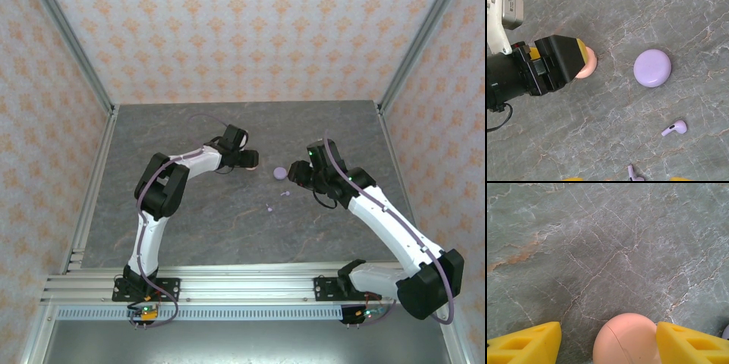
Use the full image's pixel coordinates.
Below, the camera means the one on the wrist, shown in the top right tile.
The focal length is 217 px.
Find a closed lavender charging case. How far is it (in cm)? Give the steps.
Pixel: (652, 67)
Endpoints: (633, 68), (671, 68)
Size in the image = 671 − 633 = 38 px
True size ≈ 4.9 cm
Depth = focal length × true size / size in the image = 217 × 4.9 / 38 = 28.0 cm
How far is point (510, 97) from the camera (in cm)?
25.6
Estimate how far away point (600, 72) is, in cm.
33.0
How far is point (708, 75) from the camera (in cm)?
26.2
